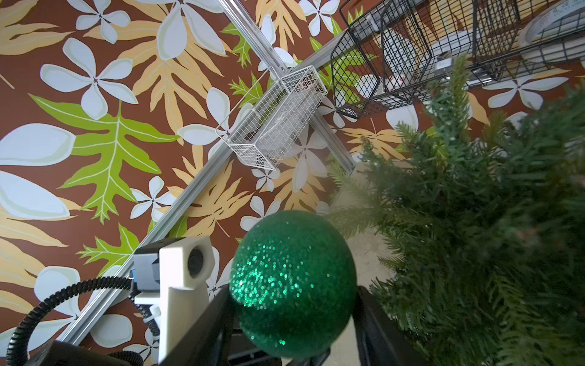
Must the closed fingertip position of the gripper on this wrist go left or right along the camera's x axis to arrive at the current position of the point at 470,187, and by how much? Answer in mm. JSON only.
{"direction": "right", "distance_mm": 114}

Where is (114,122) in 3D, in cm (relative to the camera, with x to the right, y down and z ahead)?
(-38.8, -12.3, 45.0)

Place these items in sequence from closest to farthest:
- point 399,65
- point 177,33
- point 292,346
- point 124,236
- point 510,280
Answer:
point 292,346
point 510,280
point 399,65
point 124,236
point 177,33

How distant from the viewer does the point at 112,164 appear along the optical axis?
45.2 centimetres

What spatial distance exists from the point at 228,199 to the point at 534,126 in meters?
0.584

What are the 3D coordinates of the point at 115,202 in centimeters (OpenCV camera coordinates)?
(-39.3, 4.1, 45.6)

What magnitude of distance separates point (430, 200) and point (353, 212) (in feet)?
0.191

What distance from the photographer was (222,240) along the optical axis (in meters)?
0.595

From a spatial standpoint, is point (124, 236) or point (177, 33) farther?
point (177, 33)

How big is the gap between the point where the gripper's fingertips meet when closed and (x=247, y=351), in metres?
0.069

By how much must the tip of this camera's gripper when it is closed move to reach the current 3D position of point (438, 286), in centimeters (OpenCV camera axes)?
(10.7, 2.0, 5.4)

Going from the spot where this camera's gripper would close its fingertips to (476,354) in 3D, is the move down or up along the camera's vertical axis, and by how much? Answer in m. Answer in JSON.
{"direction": "down", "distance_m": 0.062}

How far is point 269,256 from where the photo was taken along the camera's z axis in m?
0.082

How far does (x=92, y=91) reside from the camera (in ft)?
1.404

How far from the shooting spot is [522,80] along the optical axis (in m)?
0.349

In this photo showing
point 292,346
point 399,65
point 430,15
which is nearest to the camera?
point 292,346

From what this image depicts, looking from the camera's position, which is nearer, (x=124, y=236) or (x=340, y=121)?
(x=124, y=236)

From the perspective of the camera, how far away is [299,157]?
72.9 centimetres

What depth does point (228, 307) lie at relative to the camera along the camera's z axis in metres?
0.086

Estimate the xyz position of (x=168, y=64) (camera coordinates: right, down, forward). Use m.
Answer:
(-0.299, -0.270, 0.501)

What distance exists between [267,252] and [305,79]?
571mm

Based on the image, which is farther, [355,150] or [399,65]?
[355,150]

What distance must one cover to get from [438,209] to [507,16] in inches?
13.82

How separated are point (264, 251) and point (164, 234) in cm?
51.3

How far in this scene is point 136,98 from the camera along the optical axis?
0.469 meters

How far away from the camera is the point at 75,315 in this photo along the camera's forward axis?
1.406 feet

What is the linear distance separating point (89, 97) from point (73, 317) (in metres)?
0.428
